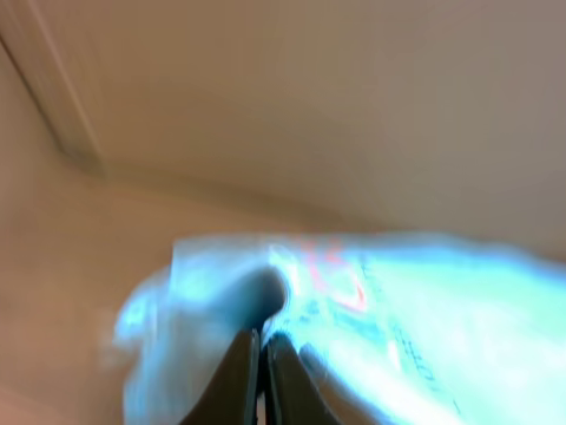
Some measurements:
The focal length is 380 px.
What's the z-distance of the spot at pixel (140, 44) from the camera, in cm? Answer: 44.8 centimetres
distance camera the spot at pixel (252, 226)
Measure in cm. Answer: 68.8 centimetres
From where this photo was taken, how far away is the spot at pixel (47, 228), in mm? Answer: 635 millimetres
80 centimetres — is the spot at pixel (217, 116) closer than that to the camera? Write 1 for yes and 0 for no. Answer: 1
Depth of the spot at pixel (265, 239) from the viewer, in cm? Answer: 67.4 centimetres
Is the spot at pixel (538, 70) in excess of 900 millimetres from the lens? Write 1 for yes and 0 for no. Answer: 0
